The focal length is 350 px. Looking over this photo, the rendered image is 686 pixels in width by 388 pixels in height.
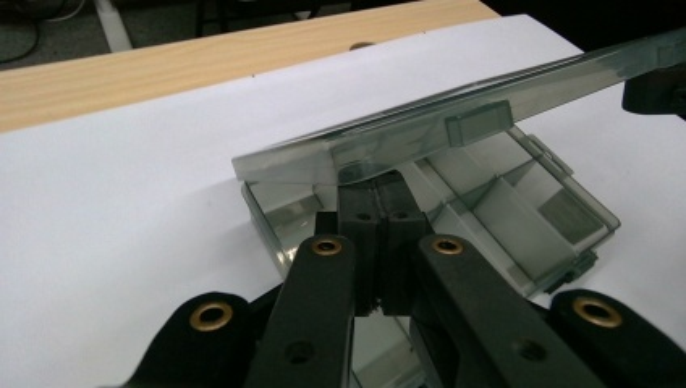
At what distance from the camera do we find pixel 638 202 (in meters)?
0.29

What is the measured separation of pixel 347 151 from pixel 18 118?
0.31m

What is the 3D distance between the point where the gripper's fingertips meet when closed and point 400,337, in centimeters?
11.8

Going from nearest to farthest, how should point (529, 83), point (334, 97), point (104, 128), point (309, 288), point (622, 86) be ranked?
point (309, 288) < point (529, 83) < point (104, 128) < point (334, 97) < point (622, 86)

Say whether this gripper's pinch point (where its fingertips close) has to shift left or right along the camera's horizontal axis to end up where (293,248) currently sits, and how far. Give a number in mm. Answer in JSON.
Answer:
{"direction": "left", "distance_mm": 40}

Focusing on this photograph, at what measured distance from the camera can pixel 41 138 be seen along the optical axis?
0.767 feet

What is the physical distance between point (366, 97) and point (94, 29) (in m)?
1.46

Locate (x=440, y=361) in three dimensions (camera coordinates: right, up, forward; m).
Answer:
(0.019, -0.033, 0.068)

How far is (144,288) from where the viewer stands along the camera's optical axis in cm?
19.0

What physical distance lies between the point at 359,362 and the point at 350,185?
13.1cm

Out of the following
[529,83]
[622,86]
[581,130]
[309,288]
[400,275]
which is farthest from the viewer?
[622,86]

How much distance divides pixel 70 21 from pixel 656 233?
5.762 feet

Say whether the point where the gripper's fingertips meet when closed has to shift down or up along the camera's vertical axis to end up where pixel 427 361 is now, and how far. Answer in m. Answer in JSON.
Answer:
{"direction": "down", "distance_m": 0.033}

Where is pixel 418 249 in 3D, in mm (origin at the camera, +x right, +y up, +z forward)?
(16, -12, 74)

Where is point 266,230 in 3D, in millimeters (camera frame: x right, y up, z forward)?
(-39, -19, 181)

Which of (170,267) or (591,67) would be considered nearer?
(591,67)

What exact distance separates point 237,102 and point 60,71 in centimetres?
16.1

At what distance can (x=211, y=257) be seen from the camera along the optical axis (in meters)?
0.21

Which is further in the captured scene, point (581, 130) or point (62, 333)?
point (581, 130)

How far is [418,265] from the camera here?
74mm

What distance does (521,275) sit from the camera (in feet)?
0.76

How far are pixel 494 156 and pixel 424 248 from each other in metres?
0.21

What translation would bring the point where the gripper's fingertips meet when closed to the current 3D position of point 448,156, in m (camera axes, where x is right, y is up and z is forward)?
(0.067, 0.030, 0.143)

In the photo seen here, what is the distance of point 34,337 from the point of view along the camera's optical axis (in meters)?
0.17

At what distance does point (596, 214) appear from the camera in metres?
0.23

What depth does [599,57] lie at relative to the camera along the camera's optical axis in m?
0.12

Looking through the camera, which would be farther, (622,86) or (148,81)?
(622,86)
